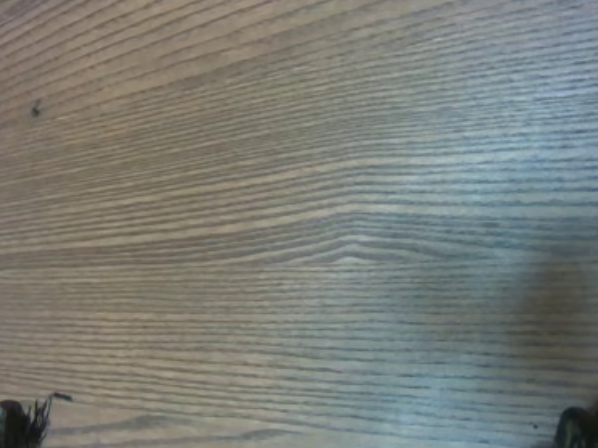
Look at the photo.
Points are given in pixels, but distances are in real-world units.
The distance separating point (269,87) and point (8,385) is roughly 0.25 metres.
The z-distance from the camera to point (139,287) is 0.29 metres.
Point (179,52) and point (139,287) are 0.13 metres apart.
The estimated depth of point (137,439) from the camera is 0.29 metres.
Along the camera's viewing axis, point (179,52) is 0.28 metres out.
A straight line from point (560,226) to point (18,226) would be 0.31 metres long.
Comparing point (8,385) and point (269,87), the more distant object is point (8,385).
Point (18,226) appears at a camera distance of 0.33 metres.
